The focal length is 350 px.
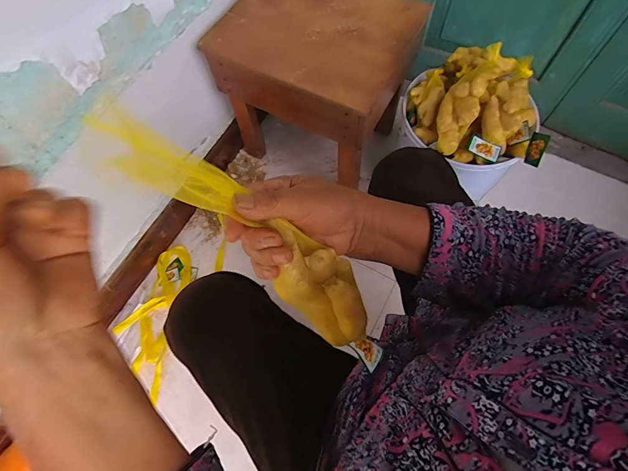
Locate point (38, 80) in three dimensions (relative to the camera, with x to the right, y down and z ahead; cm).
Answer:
(-42.3, -23.7, 54.3)

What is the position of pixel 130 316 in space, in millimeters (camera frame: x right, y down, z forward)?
(-470, 207, 907)

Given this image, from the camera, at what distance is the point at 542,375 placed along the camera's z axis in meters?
0.23

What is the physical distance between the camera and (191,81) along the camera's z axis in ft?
2.77

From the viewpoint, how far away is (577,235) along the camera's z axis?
0.32 metres

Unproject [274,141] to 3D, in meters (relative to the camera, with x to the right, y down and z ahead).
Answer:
(-0.126, -0.298, 1.126)

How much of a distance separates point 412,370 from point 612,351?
14.5 centimetres

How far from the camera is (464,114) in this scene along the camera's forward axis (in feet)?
2.25

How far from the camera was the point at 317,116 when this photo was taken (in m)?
0.76

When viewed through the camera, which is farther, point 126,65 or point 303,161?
point 303,161

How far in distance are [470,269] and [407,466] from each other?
0.17 m

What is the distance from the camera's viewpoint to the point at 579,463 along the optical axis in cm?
17.7

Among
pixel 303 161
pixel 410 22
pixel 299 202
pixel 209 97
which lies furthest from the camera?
pixel 303 161

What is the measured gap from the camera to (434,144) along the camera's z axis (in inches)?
28.86

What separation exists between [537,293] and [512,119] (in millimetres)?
473

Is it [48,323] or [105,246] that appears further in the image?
[105,246]

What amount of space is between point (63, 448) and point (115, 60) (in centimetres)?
67.2

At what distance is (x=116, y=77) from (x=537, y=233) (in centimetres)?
72.4

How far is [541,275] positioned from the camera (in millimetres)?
318

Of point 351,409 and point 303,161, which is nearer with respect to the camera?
point 351,409

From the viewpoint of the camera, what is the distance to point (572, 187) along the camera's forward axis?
1.08 metres

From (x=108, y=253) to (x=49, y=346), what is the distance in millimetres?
724

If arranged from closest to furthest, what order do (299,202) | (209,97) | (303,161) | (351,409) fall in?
(299,202), (351,409), (209,97), (303,161)
